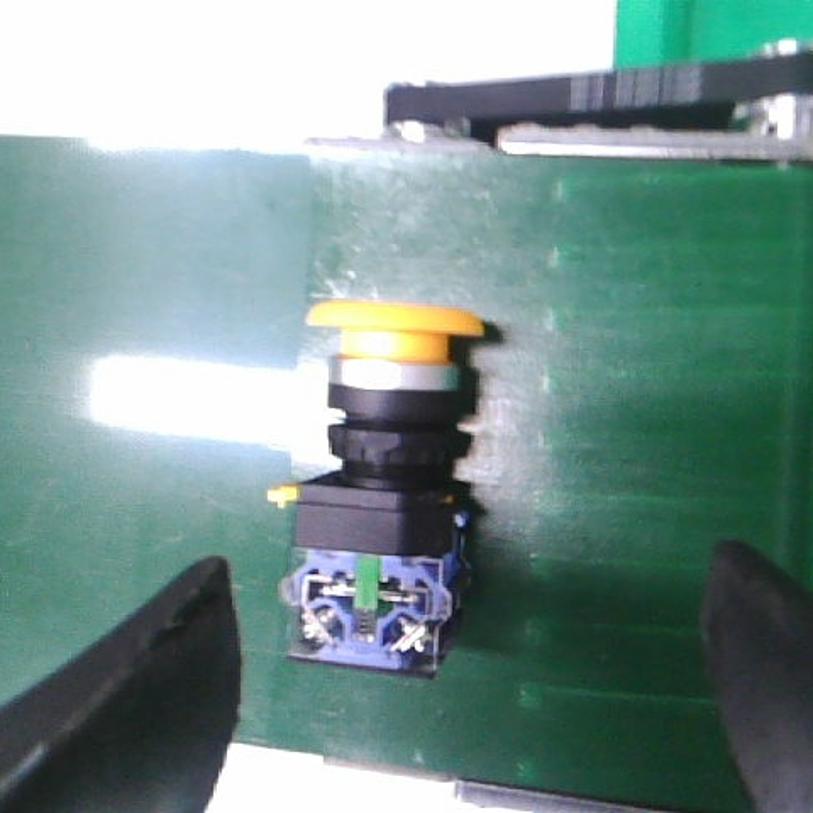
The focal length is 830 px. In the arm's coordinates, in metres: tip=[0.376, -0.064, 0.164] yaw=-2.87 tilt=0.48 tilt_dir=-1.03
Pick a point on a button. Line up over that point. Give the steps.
Button: at (381, 492)
Where the gripper would land: (532, 554)
Gap right in the image ≈ -0.029 m
Gap up in the image ≈ 0.016 m
Image right, in the arm's axes = (cos(yaw), sin(yaw)) = (cos(-2.87), sin(-2.87)) = (-0.963, -0.268)
Image up, in the arm's axes = (-sin(yaw), cos(yaw)) = (0.268, -0.963)
Move = gap right * image right + gap up * image up = -0.029 * (-0.963, -0.268) + 0.016 * (0.268, -0.963) = (0.032, -0.008) m
Goal = tip + move = (0.376, -0.064) + (0.032, -0.008) = (0.408, -0.072) m
Length of the move = sqrt(0.032^2 + (-0.008)^2) = 0.033 m
Already lined up (within 0.02 m)? 0.033 >= 0.02, so no
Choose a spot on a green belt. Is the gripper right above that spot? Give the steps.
Green belt: at (641, 439)
Where the gripper would land: (532, 554)
Gap right in the image ≈ 0.027 m
Gap up in the image ≈ 0.027 m
Image right, in the arm's axes = (cos(yaw), sin(yaw)) = (cos(-2.87), sin(-2.87)) = (-0.963, -0.268)
Image up, in the arm's axes = (-sin(yaw), cos(yaw)) = (0.268, -0.963)
Move = gap right * image right + gap up * image up = 0.027 * (-0.963, -0.268) + 0.027 * (0.268, -0.963) = (-0.019, -0.033) m
Goal = tip + move = (0.376, -0.064) + (-0.019, -0.033) = (0.357, -0.097) m
Length of the move = sqrt((-0.019)^2 + (-0.033)^2) = 0.038 m
Lined up (within 0.02 m)? 0.038 >= 0.02, so no
